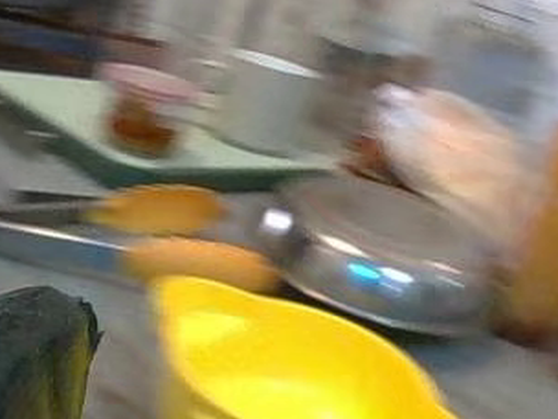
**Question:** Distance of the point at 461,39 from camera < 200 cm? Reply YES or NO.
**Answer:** YES.

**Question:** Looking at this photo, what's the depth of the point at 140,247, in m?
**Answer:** Estimated at 0.427 m.

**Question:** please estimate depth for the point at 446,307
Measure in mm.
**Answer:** The camera is 431 mm from the point at 446,307.

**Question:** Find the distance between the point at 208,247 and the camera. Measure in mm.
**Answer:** 429 mm or so.

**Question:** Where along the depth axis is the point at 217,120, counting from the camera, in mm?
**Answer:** Depth: 748 mm.

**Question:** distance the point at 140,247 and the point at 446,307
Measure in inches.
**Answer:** Around 7.1 in, point to point.

